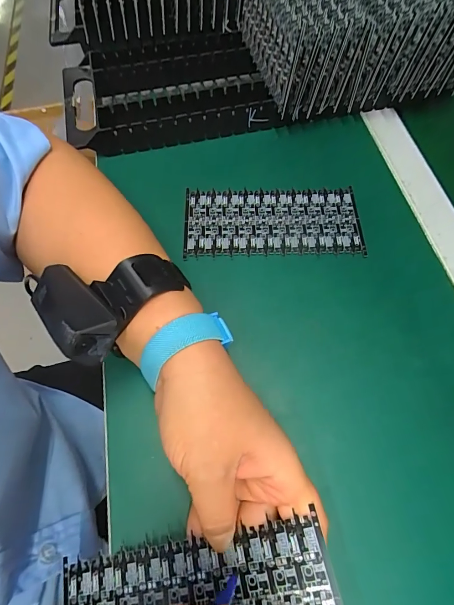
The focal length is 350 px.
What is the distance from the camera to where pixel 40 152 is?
0.256 m

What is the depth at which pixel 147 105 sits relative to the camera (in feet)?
1.218

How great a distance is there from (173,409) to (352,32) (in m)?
0.358

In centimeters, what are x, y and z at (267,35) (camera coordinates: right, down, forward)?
(4.2, -27.2, 35.4)

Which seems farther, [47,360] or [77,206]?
[47,360]

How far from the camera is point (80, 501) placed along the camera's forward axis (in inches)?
11.40

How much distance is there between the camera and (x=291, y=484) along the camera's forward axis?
7.49 inches

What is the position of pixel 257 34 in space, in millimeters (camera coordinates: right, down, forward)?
(33, -290, 377)

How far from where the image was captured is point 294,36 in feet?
0.994

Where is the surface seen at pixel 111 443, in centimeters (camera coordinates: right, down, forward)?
(-8.1, 9.8, 24.4)

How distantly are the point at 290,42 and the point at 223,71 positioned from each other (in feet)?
0.411

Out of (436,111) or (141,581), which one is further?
(436,111)

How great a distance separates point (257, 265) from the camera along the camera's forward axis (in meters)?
0.313

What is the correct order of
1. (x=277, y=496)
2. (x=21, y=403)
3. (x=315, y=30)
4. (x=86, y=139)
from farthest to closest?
(x=86, y=139)
(x=315, y=30)
(x=21, y=403)
(x=277, y=496)

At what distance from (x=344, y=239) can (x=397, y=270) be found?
2.17 inches

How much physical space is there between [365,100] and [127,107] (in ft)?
0.830

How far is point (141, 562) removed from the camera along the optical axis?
210 millimetres

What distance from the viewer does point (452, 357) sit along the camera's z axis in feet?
0.896

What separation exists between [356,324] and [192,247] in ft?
0.516

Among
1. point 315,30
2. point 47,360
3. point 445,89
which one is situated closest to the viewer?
point 315,30

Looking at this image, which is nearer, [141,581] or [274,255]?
[141,581]

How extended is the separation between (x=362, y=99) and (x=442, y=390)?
30.5 cm

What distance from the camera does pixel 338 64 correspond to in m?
0.334
